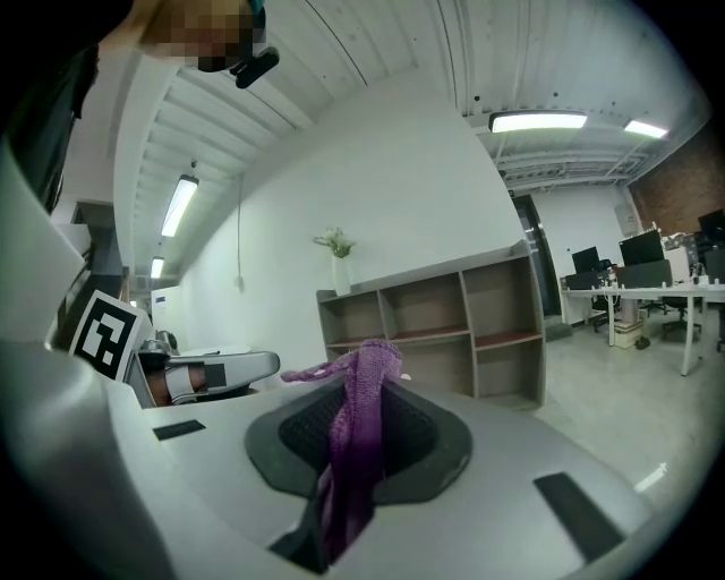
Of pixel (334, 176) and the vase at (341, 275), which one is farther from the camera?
Pixel (334, 176)

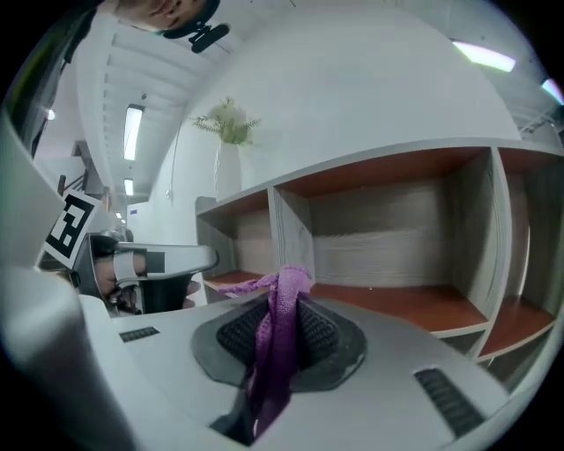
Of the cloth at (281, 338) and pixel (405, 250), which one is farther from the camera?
Pixel (405, 250)

